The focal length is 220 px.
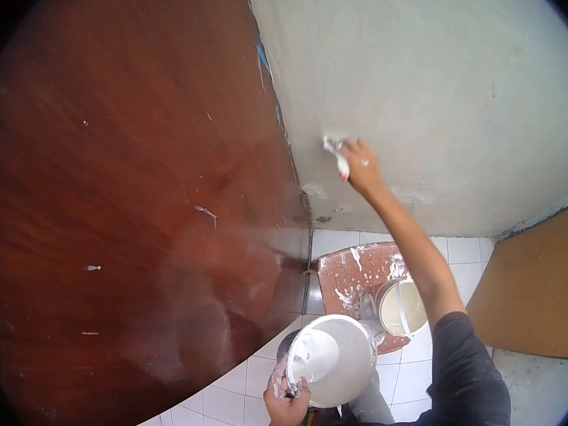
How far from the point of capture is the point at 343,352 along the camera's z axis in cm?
40.2

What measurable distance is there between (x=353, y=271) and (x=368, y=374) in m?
0.486

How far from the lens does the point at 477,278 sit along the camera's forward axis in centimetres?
96.0

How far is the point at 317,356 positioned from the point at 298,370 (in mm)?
54

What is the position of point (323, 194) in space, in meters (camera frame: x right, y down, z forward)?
(0.153, -0.073, 0.843)

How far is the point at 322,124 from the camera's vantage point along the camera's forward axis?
0.465 meters

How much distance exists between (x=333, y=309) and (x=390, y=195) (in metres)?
0.531

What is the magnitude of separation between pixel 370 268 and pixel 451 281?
51.5 cm

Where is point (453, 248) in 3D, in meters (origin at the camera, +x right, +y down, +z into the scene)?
(1.096, 0.222, 1.085)

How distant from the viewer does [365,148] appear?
1.442 ft

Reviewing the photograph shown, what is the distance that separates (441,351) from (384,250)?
24.44 inches

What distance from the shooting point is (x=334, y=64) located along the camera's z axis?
12.33 inches

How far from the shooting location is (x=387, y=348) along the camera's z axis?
0.637 m

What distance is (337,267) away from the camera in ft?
2.567

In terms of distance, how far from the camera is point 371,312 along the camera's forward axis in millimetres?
715

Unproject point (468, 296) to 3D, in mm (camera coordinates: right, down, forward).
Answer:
(1173, 520, 945)

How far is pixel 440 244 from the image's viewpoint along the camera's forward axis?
1.107 meters

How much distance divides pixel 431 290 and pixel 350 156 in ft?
1.014
